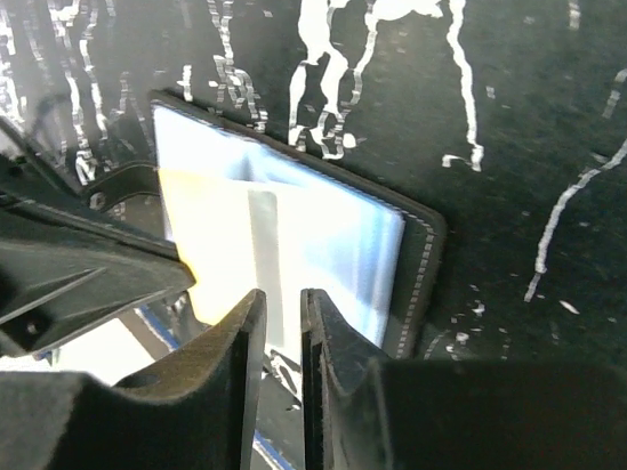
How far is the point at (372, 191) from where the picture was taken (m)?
~0.143 metres

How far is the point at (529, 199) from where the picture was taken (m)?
~0.113 metres

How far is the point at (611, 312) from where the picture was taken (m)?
~0.109 metres

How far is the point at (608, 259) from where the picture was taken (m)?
~0.105 metres

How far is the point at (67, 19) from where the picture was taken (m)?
~0.253 metres

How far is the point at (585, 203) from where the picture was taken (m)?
~0.105 metres

